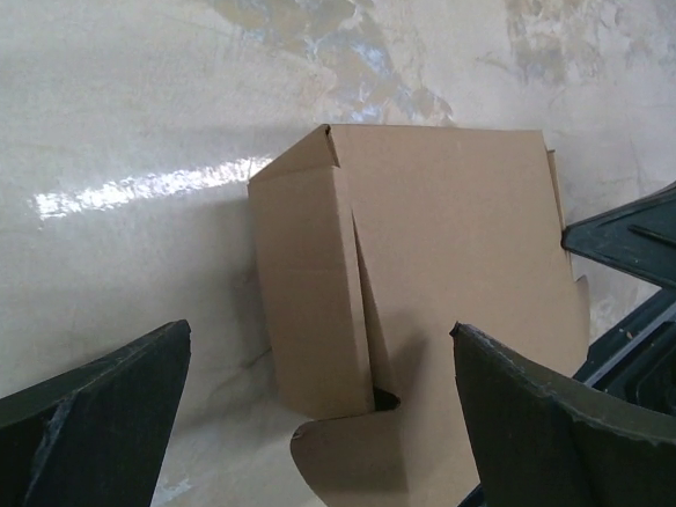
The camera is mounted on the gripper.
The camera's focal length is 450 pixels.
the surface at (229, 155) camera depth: 20.5cm
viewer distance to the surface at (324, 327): 15.4cm
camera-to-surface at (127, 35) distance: 18.3cm
